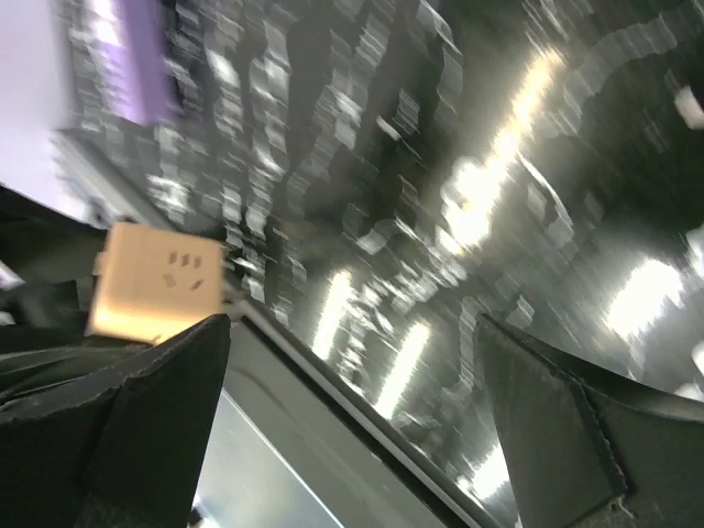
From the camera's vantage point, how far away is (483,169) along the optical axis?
212mm

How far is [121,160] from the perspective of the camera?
1.615ft

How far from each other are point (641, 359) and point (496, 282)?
7.3 cm

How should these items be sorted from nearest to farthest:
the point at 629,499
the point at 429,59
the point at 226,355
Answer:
the point at 629,499 < the point at 226,355 < the point at 429,59

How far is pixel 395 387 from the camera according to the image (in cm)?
30.5

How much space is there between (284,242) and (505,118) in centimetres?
19.3

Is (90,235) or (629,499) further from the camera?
(90,235)

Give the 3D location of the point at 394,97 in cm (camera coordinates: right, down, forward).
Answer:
(2.0, -9.2, 23.1)

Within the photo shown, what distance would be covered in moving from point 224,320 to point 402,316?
6.03 inches

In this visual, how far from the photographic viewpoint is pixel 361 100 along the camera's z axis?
24.6 cm

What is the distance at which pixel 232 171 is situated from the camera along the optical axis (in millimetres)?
352

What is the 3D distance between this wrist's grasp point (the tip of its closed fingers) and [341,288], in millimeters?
161

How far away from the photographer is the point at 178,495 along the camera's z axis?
0.108 metres

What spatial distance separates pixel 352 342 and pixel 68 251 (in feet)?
0.620

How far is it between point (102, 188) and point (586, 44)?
0.566 m

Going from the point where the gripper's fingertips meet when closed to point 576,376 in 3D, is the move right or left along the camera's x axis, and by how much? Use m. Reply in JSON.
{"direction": "right", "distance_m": 0.048}

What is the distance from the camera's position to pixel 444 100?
213 millimetres

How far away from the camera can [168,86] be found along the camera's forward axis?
0.376 meters

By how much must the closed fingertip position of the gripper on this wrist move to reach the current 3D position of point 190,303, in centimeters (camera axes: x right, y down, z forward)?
(-8.2, -0.2, 7.0)

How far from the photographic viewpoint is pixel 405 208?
25.0 cm

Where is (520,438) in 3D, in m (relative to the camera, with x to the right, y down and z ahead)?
(0.042, 0.044, 0.110)

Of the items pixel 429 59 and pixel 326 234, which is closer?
pixel 429 59

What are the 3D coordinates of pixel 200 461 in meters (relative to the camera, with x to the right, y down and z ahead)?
(-0.045, 0.056, 0.123)

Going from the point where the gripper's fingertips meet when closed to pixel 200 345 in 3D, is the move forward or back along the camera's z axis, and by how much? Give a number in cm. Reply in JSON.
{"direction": "back", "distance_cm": 2.6}

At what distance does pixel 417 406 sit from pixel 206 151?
27.0cm

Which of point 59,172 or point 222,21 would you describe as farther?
point 59,172

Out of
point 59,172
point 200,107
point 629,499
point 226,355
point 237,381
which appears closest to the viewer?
point 629,499
